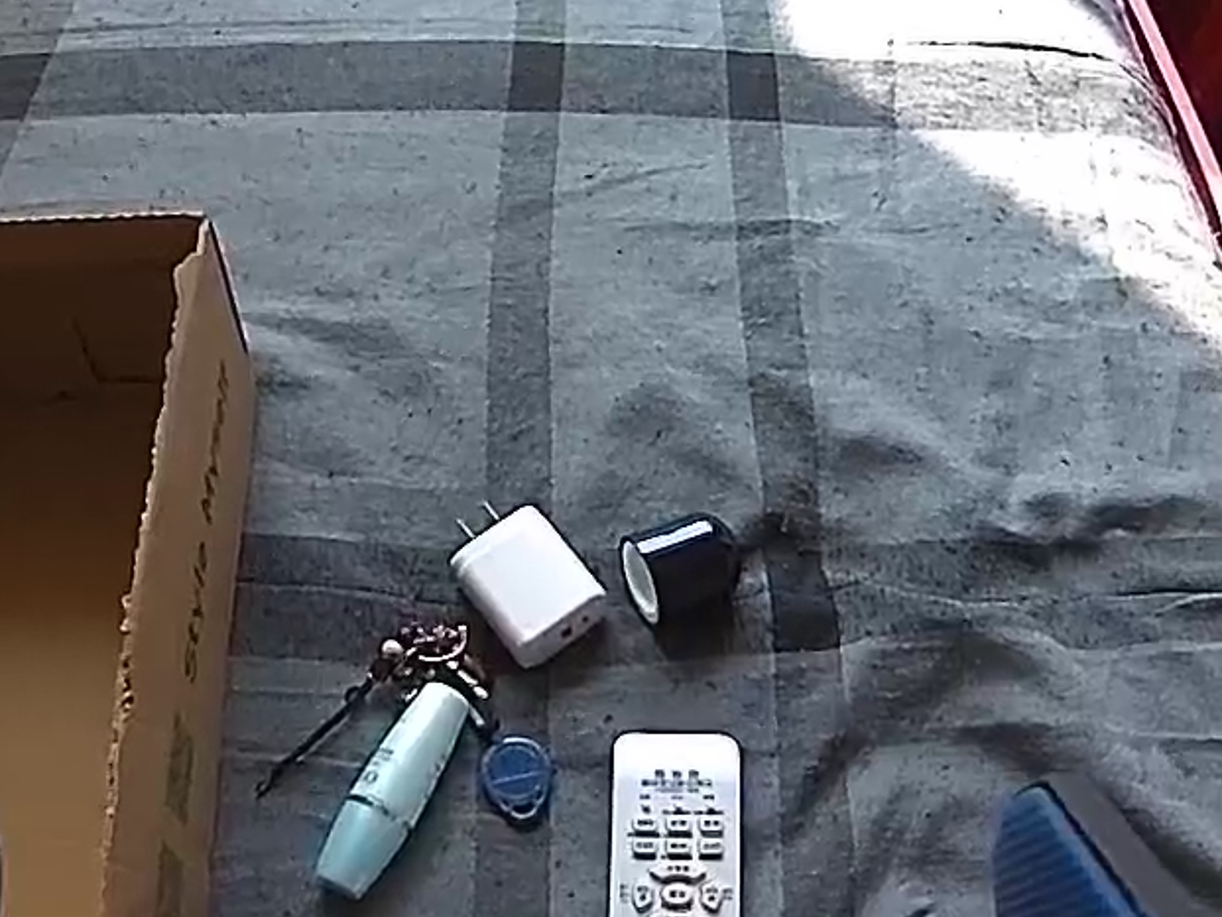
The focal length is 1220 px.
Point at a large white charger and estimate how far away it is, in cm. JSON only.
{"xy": [524, 581], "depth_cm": 47.1}
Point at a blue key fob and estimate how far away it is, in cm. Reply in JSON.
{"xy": [512, 768], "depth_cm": 44.9}
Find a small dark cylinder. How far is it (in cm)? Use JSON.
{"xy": [673, 559], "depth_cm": 46.5}
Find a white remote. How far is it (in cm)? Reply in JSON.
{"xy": [673, 912], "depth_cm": 41.1}
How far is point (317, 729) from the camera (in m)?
0.461
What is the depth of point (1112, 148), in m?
0.600
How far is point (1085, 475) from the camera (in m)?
0.500
